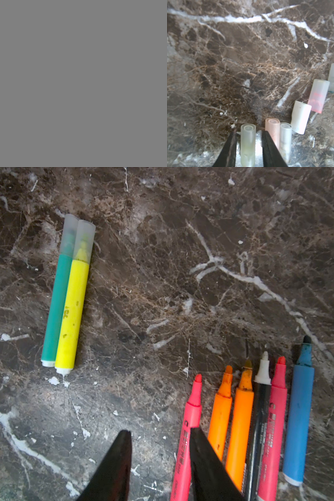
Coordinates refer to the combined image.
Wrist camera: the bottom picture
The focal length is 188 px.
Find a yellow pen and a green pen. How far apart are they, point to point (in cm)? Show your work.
Yellow pen: at (71, 311), depth: about 17.1 cm
Green pen: at (55, 305), depth: about 17.3 cm
Gap in the image plane: about 1.7 cm
Depth gap = 17.3 - 17.1 = 0.2 cm
Distance = sqrt(gap in the image plane^2 + depth gap^2) = sqrt(1.7^2 + 0.2^2) = 1.7 cm
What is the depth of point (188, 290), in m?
0.183
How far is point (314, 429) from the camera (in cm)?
17.7
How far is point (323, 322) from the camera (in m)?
0.179
